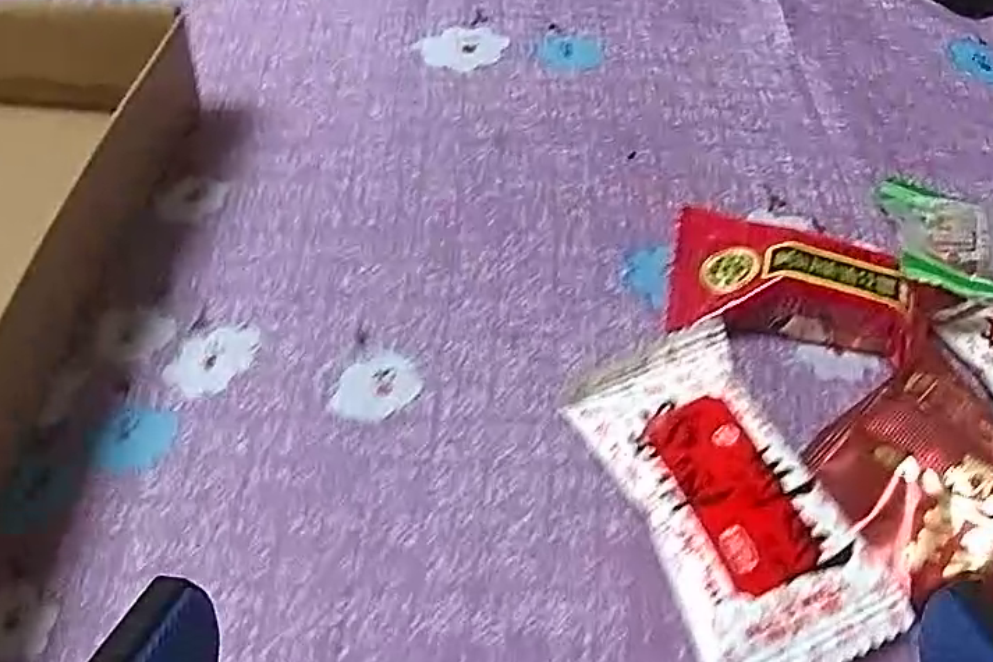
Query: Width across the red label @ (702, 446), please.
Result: 1.6 cm
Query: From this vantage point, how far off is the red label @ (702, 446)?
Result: 16.0 cm
